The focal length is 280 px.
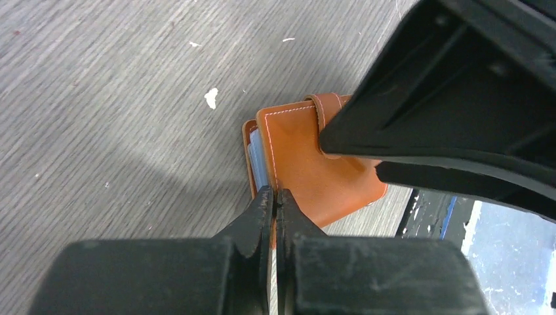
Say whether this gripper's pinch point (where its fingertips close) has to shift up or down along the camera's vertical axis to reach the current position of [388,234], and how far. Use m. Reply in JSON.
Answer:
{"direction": "down", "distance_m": 0.045}

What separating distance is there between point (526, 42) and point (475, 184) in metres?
0.09

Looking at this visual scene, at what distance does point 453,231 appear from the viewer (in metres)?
0.30

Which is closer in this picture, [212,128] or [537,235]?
[212,128]

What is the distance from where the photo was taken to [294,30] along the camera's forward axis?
17.6 cm

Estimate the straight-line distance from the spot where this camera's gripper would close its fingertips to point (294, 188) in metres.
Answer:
0.01

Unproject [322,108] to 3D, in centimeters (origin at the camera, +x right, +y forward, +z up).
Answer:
(2.4, 15.3, 2.7)

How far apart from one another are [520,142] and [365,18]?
0.17 metres

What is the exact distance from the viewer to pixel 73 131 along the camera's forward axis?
0.11 metres

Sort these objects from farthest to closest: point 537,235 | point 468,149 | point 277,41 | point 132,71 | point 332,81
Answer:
point 537,235 → point 332,81 → point 277,41 → point 132,71 → point 468,149

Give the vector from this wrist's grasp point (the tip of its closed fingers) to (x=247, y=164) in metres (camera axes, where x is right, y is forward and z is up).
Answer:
(-0.014, 0.008, 0.015)

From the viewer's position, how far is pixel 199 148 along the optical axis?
14.3cm

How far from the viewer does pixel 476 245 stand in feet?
1.09

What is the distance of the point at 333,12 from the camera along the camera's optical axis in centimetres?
19.6

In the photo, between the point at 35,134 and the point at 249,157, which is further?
the point at 249,157

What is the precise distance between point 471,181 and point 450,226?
180mm

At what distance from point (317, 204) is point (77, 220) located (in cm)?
11.4

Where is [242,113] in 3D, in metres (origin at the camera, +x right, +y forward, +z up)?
(-0.019, 0.157, 0.025)

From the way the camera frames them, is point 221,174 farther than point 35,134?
Yes

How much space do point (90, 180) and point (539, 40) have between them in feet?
0.51

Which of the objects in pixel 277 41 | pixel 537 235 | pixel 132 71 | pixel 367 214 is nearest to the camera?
pixel 132 71

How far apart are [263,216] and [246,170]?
0.06m

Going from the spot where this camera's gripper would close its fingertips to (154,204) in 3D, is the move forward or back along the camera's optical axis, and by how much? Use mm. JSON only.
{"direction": "back", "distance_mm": 19}

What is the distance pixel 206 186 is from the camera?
0.475 ft

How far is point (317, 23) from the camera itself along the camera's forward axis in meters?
0.19

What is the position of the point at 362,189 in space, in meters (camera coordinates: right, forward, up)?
(0.054, 0.180, -0.019)

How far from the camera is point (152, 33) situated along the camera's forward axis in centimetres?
12.9
